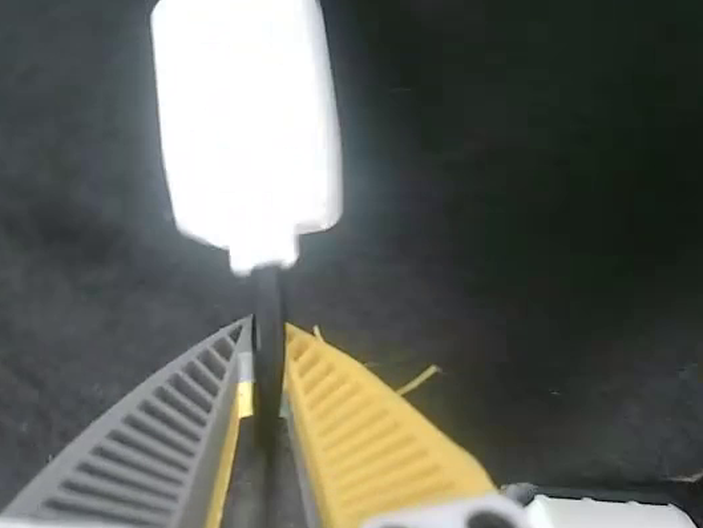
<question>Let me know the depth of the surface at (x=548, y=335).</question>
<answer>7.0 in</answer>
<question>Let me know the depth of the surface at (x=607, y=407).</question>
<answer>7.4 in</answer>
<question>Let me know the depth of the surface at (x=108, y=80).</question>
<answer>5.7 in</answer>
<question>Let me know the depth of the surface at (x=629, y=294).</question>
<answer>6.8 in</answer>
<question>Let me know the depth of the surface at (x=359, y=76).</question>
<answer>5.7 in</answer>
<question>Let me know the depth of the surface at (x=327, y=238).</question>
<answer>6.4 in</answer>
